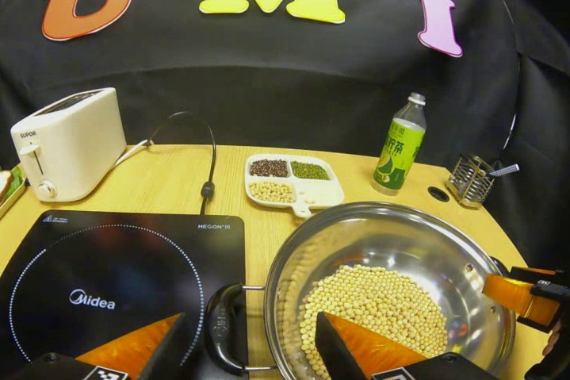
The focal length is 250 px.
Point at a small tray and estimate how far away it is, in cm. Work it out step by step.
Pixel: (316, 191)
Endpoints: (245, 182), (342, 189)
Size in pixels = sqrt((342 - 245)^2 + (189 - 182)^2) = 97 px
Actual size ≈ 15.1 cm
Depth = focal length * actual size / size in pixels = 250 * 15.1 / 97 = 38.9 cm
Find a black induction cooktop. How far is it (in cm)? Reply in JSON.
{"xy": [109, 270], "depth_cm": 19.2}
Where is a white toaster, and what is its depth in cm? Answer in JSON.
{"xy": [70, 136], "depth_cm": 26.2}
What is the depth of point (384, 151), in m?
0.375
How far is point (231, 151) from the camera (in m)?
0.510
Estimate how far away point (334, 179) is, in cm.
39.8
